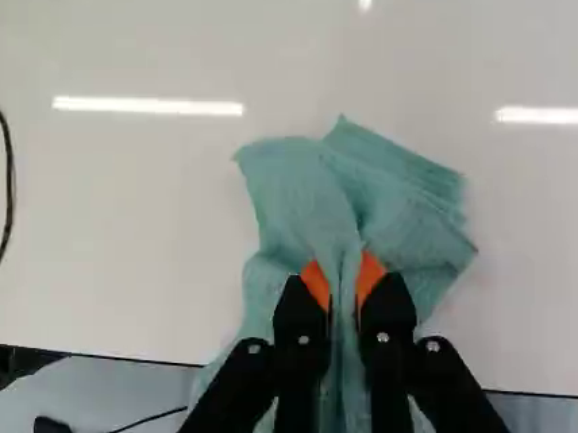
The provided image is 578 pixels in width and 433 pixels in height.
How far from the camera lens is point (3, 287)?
325mm

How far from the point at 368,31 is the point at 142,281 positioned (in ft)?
0.93

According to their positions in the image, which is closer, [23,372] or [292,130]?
[292,130]

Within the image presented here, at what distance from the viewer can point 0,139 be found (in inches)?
13.69

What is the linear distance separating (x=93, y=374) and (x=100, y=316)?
1.11 m

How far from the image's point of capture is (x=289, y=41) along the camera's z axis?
282 millimetres

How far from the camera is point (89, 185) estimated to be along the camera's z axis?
0.31 m

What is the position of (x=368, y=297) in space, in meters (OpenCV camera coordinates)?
(0.031, 0.032, 0.124)

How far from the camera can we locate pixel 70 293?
0.30 m

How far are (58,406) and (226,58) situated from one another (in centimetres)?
139.1

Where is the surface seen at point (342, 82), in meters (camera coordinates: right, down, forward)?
(0.045, -0.112, 0.264)

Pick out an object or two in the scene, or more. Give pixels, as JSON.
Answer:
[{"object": "towel", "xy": [355, 204]}]

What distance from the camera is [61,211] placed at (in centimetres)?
31.9

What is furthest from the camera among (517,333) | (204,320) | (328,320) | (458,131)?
(204,320)

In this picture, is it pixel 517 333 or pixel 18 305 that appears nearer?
pixel 517 333

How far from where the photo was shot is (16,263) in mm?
324

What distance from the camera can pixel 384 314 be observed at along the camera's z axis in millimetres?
119
